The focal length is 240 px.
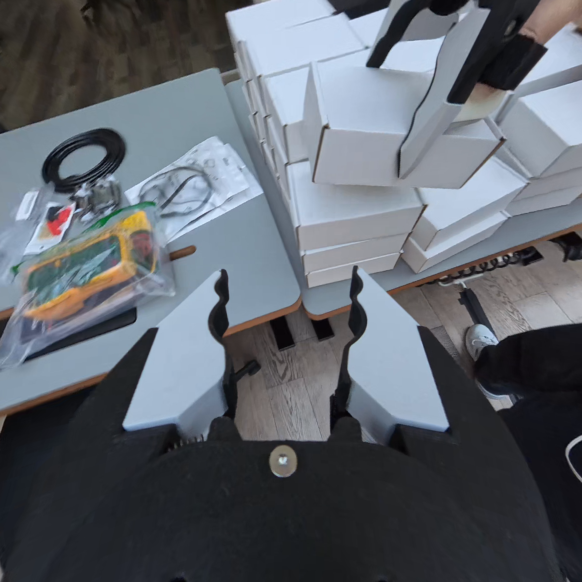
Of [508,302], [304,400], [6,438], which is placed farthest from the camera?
[508,302]

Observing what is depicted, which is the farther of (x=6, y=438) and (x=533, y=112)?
(x=6, y=438)

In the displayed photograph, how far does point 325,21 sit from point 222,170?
0.902 ft

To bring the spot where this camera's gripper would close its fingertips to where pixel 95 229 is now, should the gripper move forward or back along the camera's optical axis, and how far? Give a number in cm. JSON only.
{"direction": "forward", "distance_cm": 27.2}

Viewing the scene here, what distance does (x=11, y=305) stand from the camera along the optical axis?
17.43 inches

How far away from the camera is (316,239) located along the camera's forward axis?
0.316 meters

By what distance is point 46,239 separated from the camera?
490mm

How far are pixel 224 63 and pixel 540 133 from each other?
278.7 cm

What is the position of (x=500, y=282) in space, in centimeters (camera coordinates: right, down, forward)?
(97.9, -4.0, 113.8)

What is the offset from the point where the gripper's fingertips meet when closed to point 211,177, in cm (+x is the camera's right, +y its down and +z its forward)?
(-15.0, -20.1, 31.2)

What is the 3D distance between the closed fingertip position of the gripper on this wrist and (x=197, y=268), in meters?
0.325

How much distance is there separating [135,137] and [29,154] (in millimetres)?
283

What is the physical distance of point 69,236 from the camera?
49.7cm

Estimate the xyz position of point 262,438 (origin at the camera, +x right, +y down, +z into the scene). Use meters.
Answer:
(-0.114, 0.598, 0.990)

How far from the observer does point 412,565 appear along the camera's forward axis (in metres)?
0.038

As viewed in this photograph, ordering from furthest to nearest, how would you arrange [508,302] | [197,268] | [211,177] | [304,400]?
[508,302], [304,400], [211,177], [197,268]

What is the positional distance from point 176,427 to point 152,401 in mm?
10

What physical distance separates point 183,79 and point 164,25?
10.550 feet

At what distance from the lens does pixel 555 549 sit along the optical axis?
28.5 centimetres

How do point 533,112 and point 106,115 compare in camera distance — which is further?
point 106,115

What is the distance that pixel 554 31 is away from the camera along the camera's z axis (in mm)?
139

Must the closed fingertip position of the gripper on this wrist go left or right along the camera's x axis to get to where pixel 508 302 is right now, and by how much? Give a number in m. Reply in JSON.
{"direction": "right", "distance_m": 0.979}

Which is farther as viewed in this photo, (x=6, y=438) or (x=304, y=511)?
(x=6, y=438)

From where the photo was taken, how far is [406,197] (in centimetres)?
29.6

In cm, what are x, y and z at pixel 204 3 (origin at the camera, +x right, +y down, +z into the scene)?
(-98.4, -325.7, 276.6)

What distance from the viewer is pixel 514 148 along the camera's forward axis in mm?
362

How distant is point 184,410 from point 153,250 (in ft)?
1.303
